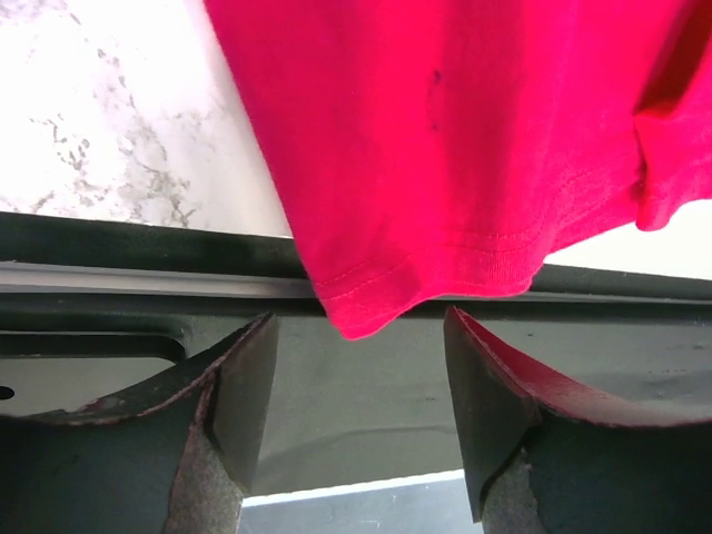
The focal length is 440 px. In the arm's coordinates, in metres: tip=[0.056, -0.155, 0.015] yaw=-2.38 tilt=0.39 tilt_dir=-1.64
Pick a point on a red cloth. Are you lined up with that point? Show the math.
Red cloth: pixel (448, 141)
Where the gripper would land: (356, 321)
Gap right in the picture ≈ 0.030 m
Gap up in the picture ≈ 0.059 m
Picture right, in the arm's axes = (cos(yaw), sin(yaw)) = (cos(-2.38), sin(-2.38)) = (-0.724, -0.690)
Picture up, in the arm's axes = (-sin(yaw), cos(yaw)) = (0.690, -0.724)
Move = gap right · picture right + gap up · picture up = 0.030 · (-0.724, -0.690) + 0.059 · (0.690, -0.724) = (0.019, -0.063) m
New position = tip + move = (0.056, -0.155) + (0.019, -0.063) = (0.075, -0.218) m
Distance to move = √(0.019² + (-0.063)²) = 0.066 m
Lined up (within 0.02 m)? 0.066 ≥ 0.02, so no
